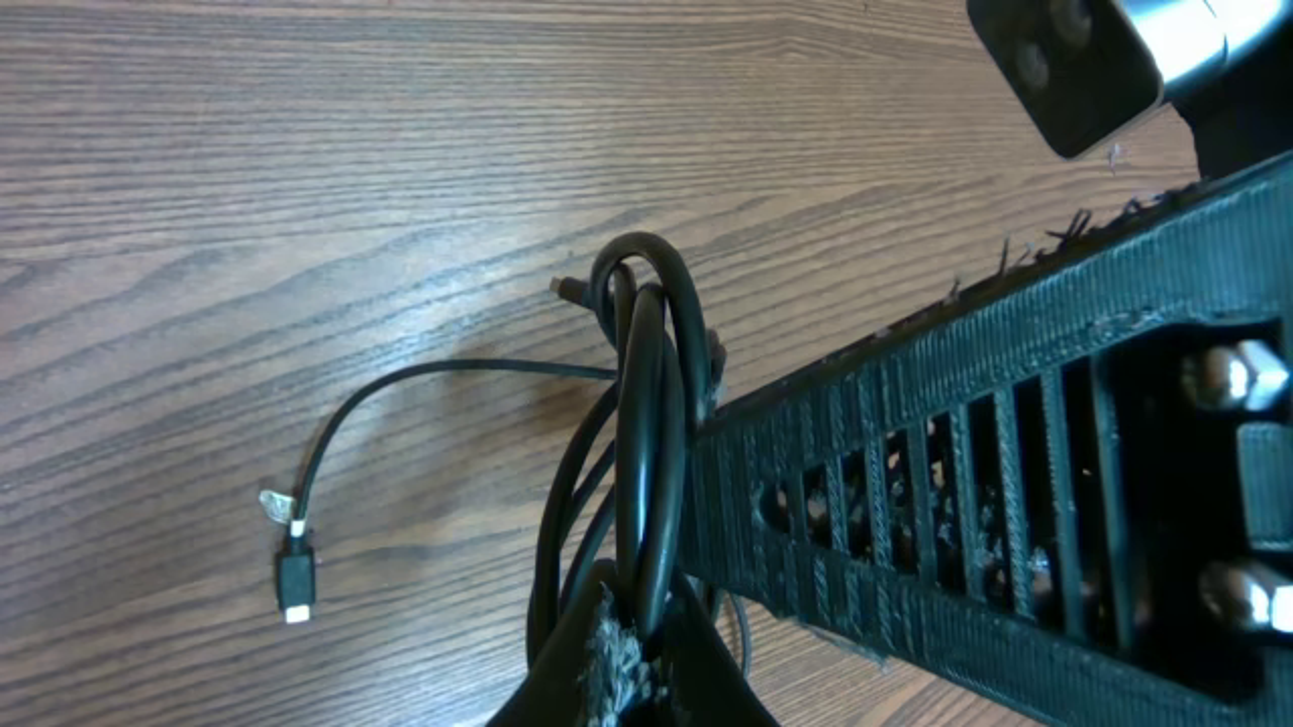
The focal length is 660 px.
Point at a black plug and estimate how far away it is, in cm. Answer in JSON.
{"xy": [297, 554], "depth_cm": 24.3}
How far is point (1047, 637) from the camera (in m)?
0.068
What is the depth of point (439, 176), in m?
0.283
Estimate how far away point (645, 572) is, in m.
0.082
